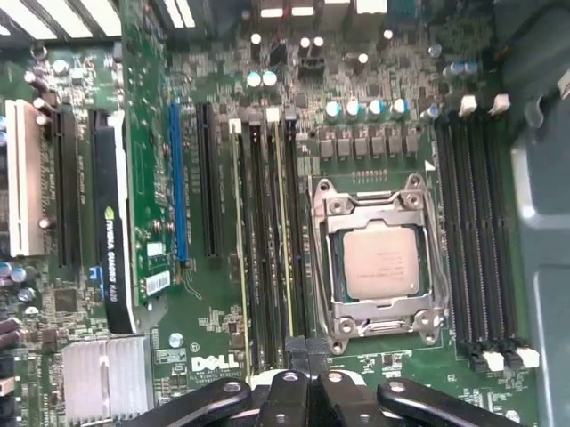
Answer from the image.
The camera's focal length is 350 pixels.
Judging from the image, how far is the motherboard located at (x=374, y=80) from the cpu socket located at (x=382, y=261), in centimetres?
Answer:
11.2 centimetres.
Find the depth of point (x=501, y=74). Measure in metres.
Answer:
0.222 metres.
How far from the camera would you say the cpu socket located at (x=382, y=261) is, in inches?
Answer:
8.0 inches.
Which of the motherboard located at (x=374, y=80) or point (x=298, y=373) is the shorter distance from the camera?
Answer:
Point (x=298, y=373).
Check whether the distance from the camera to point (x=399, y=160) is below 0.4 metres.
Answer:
Yes.
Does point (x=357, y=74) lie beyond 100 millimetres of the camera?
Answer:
Yes.
